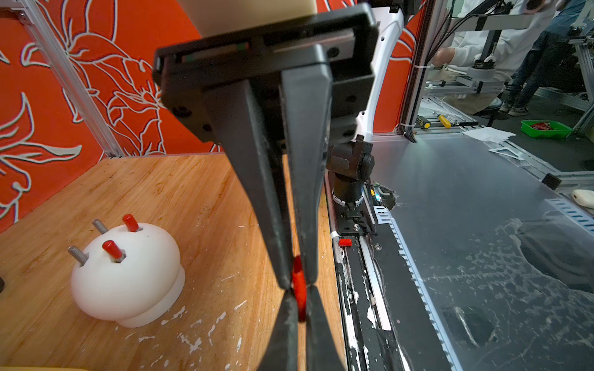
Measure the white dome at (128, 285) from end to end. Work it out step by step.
Actual size ≈ 13.6 cm
Edges: (119, 225), (135, 327)
Size in pixels = √((135 − 119)² + (327 − 225)²) = 103 px
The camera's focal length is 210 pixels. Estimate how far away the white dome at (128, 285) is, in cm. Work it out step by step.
Distance from the camera = focal length × actual size / size in pixels = 210 × 13.6 / 103 = 27.7 cm
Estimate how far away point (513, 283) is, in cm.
31.5
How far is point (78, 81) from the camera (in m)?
0.638
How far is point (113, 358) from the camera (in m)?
0.269
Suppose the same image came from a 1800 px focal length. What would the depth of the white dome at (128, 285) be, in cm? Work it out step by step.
Distance from the camera = focal length × actual size / size in pixels = 1800 × 13.6 / 103 = 237.7 cm
